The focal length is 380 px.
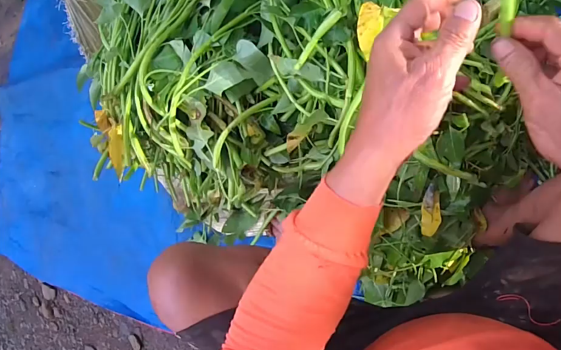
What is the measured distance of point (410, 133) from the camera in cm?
25.9

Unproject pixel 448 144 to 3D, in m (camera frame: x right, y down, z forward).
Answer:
(0.262, -0.048, 0.543)

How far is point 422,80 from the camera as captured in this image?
246 mm

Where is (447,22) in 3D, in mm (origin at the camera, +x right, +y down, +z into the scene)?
(120, -115, 242)

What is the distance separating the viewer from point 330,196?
29.3 centimetres

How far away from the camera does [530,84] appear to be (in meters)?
0.225

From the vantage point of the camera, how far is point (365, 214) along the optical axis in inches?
11.59

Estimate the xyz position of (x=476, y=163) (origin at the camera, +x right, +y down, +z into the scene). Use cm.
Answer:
(34.5, -1.6, 59.8)

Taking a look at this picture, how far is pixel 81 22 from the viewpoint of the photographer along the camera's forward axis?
0.867m

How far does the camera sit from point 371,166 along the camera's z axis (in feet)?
0.885

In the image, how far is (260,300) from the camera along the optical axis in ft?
1.051

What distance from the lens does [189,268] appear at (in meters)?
0.449

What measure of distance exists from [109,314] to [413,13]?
1.185 metres
